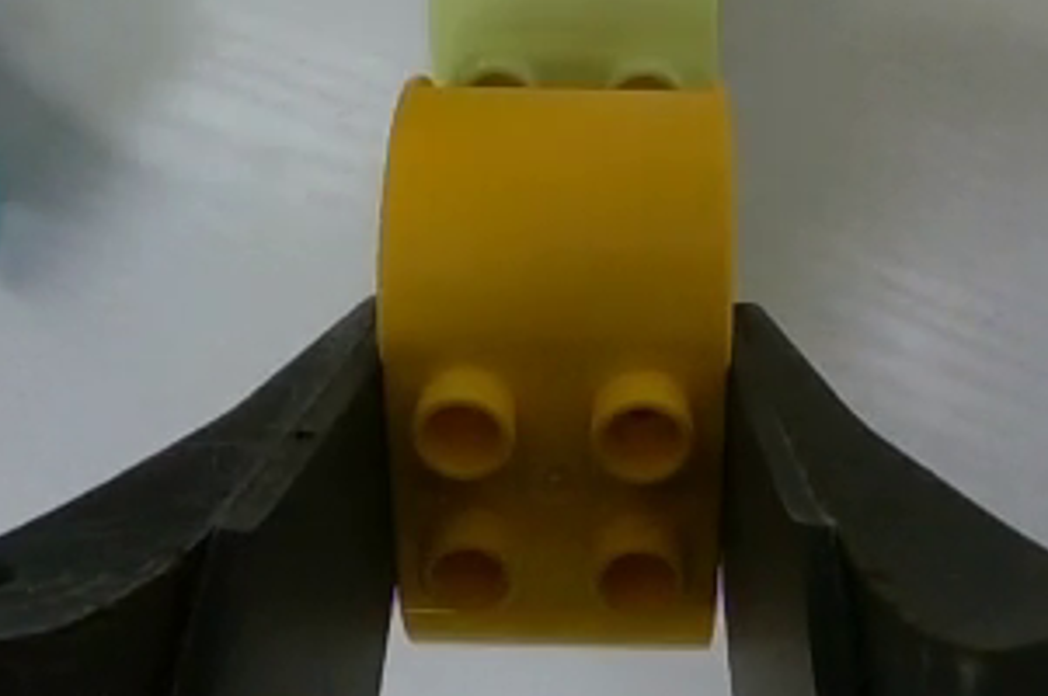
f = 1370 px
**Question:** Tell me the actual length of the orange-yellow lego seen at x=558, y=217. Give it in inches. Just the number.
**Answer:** 2.1

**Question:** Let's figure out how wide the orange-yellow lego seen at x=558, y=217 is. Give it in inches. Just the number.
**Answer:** 1.2

